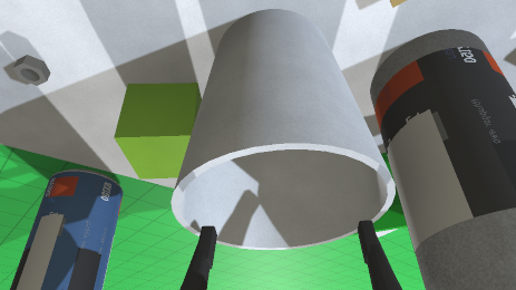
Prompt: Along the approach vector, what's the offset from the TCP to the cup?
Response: 6 mm along the approach axis.

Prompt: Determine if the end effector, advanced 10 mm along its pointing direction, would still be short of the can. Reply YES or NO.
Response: YES

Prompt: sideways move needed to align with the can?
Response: 143 mm to the left to line up with the can.

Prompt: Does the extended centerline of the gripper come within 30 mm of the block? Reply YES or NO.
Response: NO

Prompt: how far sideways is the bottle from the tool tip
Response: Just about 73 mm to the right.

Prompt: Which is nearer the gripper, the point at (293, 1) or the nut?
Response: The nearer one: the point at (293, 1).

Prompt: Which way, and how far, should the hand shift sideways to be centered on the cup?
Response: From here, 4 mm to the left.

